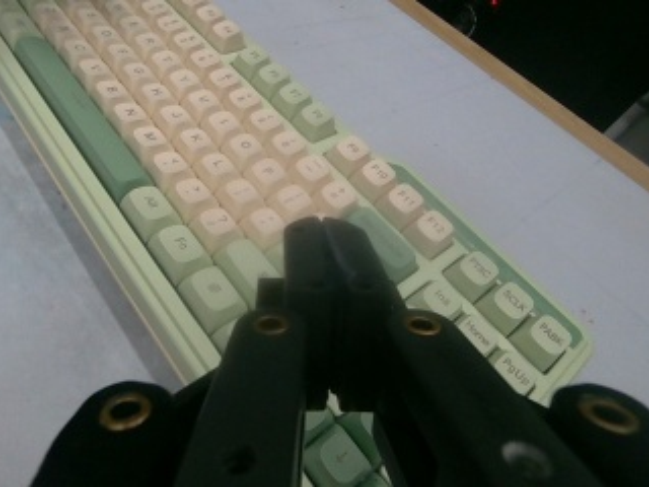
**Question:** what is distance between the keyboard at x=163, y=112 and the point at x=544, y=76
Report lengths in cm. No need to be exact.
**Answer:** 176 centimeters

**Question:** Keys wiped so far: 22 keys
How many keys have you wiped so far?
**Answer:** 22 keys.

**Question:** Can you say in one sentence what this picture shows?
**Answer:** A black gripper is held over a green and cream keyboard lying on a pale surface.

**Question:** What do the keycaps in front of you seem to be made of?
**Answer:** Plastic, by the look of them.

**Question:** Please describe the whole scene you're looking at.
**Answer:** A keyboard with cream and green keys lies at an angle on a pale, greyish surface. My black gripper reaches in from the bottom, with its fingers together and brass-coloured rings at its joints, covering some of the keys. At the top right, the surface ends in a wood-coloured edge with a dark area beyond it.

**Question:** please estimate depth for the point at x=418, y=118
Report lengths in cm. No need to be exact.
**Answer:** 34 centimeters

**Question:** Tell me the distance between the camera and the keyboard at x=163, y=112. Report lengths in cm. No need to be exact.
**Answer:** 21 centimeters

